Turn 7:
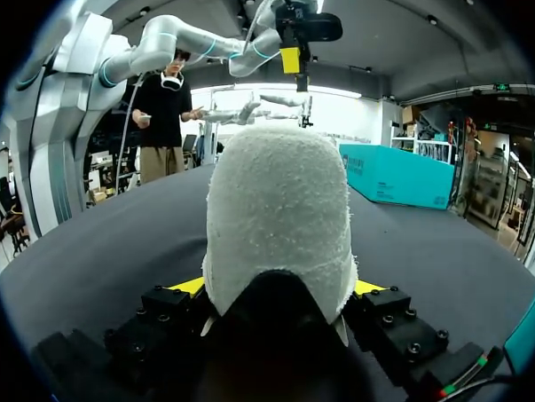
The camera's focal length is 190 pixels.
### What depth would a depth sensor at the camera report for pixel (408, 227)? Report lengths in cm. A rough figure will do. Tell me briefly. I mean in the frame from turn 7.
It's about 26 centimetres away.

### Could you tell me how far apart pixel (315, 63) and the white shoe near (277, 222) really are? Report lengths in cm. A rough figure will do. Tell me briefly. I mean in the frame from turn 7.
Roughly 532 centimetres.

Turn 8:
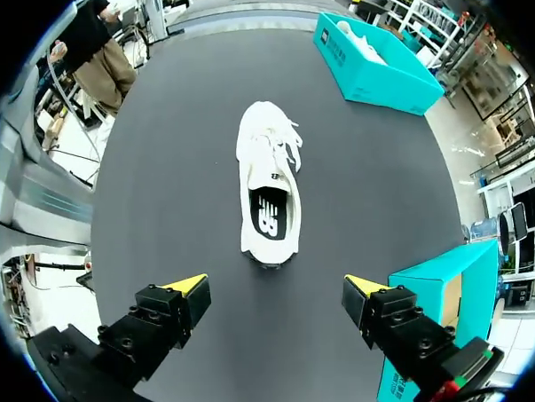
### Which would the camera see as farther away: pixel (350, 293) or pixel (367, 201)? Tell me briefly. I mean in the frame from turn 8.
Pixel (367, 201), it's more distant.

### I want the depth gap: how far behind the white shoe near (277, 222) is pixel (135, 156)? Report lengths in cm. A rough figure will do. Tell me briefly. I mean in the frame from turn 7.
About 324 centimetres further away.

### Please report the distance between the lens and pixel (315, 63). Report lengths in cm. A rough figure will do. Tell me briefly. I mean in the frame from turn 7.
I'd say 378 centimetres.

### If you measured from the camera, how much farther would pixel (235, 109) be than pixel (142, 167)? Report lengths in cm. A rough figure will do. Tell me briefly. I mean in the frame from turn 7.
Around 71 centimetres, I think.

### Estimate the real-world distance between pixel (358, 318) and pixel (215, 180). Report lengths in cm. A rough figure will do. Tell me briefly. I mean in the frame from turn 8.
About 31 centimetres, straight-line.

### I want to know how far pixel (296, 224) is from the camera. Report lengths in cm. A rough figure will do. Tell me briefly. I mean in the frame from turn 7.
Roughly 7 centimetres.

